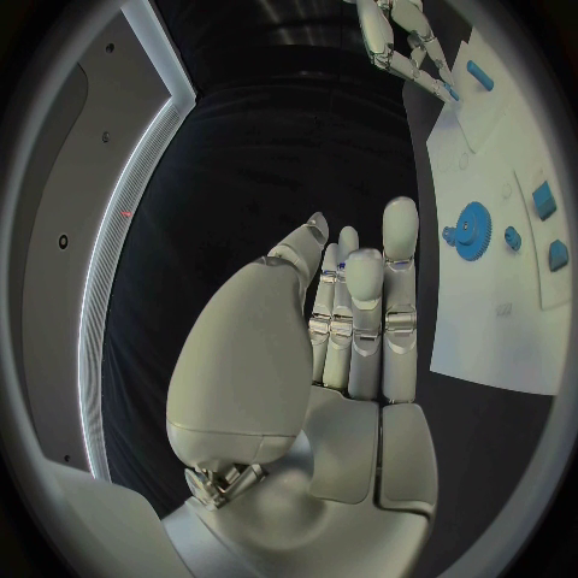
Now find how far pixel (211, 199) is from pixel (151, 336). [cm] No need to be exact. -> Approximately 67 centimeters.
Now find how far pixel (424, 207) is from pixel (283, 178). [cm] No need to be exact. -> Approximately 59 centimeters.
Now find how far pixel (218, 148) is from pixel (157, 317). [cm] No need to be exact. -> Approximately 83 centimeters.
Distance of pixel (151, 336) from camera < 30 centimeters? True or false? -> False.
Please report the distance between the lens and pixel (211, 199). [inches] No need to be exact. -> Approximately 29 inches.
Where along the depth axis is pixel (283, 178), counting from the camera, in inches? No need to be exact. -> Approximately 27 inches.
